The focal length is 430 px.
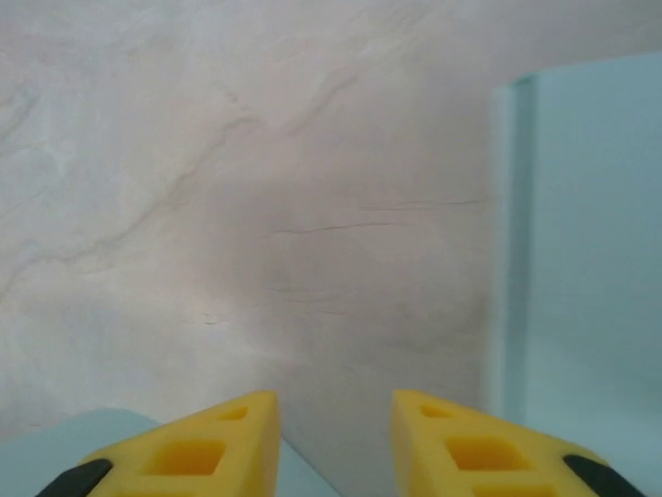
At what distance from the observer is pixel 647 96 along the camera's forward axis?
101mm

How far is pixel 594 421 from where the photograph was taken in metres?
0.106

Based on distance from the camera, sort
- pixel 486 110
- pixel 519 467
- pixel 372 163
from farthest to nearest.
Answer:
pixel 372 163, pixel 486 110, pixel 519 467

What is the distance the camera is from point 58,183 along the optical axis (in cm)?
29.5

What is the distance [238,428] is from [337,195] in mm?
129

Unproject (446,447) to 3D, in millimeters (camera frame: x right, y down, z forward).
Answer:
(18, 31, 67)

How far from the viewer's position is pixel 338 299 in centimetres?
18.8

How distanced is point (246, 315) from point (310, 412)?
5.5 cm

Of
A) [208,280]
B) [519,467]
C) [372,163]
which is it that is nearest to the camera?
[519,467]

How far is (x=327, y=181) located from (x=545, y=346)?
112 mm

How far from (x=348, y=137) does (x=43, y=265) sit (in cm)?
25.0

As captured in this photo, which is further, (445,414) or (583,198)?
(583,198)

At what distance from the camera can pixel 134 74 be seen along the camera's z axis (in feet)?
0.838

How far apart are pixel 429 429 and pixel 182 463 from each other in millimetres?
41

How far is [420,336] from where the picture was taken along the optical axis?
17.1cm

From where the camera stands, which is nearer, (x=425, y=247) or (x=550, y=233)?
(x=550, y=233)

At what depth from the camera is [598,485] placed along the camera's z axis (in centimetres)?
5.6

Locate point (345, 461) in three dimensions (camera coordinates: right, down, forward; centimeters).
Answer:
(0.6, 9.2, 18.6)

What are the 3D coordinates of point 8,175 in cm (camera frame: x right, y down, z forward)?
(-25.0, -5.6, 32.9)

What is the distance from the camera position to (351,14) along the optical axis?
0.186 metres

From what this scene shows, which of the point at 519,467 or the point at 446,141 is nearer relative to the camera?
the point at 519,467

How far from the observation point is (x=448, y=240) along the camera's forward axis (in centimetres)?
16.5
